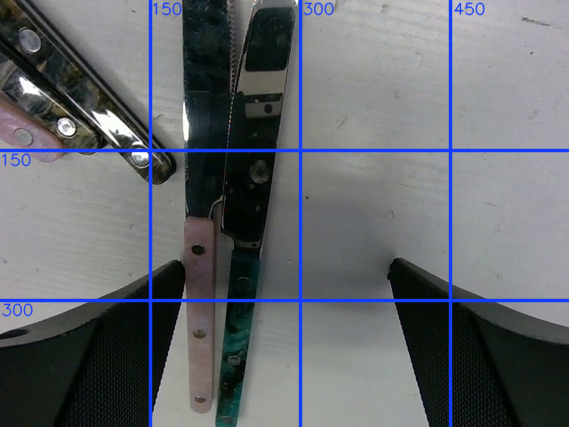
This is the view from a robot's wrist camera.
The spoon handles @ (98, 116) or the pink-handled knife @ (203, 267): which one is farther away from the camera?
In terms of distance to the camera, between the spoon handles @ (98, 116) and the pink-handled knife @ (203, 267) the larger belongs to the pink-handled knife.
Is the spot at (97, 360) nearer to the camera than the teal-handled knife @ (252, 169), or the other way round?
Of the teal-handled knife @ (252, 169) and the spot at (97, 360), the one in front from the camera's view is the spot at (97, 360).
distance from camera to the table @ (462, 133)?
The depth of the table @ (462, 133) is 12.4 centimetres.
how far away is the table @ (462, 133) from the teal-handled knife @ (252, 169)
In the real scene, the teal-handled knife @ (252, 169) and the table @ (462, 133) are separated by 7.7 centimetres, point to point.
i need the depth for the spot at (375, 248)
The distance from the camera to the spot at (375, 248) is 14.6 centimetres.
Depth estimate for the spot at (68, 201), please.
Seen from the camera, the spot at (68, 201) lies at a depth of 13.9 centimetres.
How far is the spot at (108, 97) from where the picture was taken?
The camera's distance to the spot at (108, 97) comes out to 11.5 centimetres.
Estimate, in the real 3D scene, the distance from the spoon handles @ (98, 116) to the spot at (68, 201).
The distance separating the spoon handles @ (98, 116) and the spot at (68, 201) is roughly 4.3 centimetres.
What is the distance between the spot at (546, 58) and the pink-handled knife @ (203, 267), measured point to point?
The distance of the spot at (546, 58) from the pink-handled knife @ (203, 267) is about 14.3 centimetres.
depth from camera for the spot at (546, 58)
The estimated depth of the spot at (546, 58) from the camera is 11.3 centimetres.
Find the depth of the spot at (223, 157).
The spot at (223, 157) sits 12.4 centimetres from the camera.
